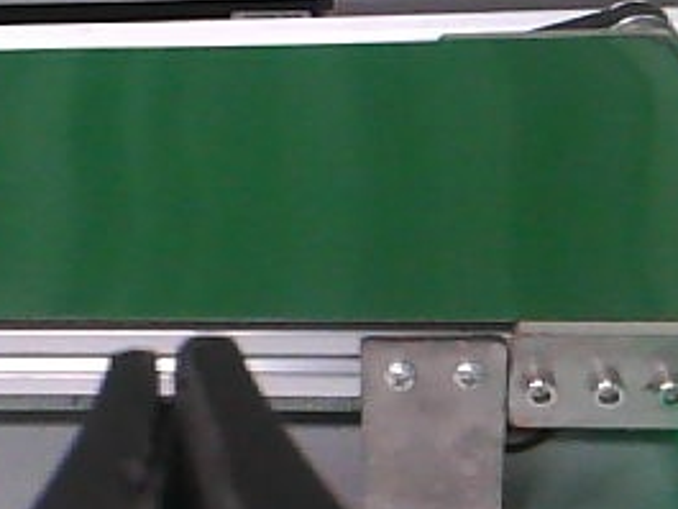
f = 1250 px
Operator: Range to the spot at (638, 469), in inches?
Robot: 14.5 inches.
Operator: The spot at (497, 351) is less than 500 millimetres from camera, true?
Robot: yes
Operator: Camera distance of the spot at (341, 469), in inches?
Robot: The depth is 13.8 inches.
